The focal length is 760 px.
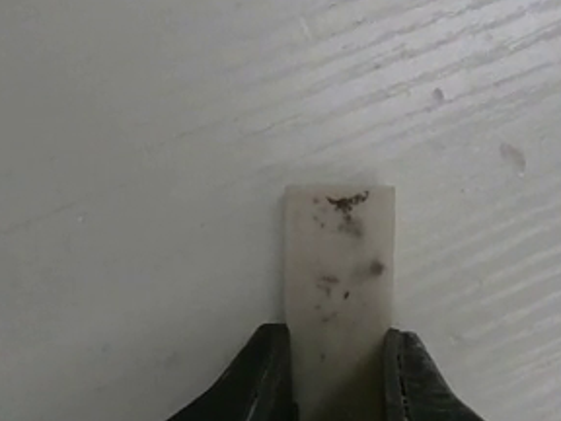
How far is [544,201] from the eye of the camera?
148 mm

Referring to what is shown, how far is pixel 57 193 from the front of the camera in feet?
0.512

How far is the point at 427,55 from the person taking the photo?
150mm

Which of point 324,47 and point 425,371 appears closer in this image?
point 425,371

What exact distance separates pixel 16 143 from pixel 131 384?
0.172 ft

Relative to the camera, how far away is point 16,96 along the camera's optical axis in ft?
0.515

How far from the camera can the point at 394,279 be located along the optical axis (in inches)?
5.90

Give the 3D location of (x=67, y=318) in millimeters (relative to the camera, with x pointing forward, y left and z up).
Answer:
(156, 42, -22)

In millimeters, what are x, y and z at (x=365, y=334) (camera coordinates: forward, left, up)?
(145, -16, -24)

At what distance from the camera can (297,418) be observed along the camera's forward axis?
14.6 cm

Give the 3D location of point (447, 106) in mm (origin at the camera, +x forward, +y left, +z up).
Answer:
(150, -33, 21)

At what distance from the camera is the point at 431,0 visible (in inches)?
5.91

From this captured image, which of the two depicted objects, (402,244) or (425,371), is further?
(402,244)

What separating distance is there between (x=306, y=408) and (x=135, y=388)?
35mm

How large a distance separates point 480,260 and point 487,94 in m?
0.033

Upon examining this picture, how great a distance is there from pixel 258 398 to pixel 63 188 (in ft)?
0.224

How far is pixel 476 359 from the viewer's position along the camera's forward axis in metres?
0.148

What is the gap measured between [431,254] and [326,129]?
0.032 meters

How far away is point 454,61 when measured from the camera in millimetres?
149

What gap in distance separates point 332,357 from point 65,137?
68mm
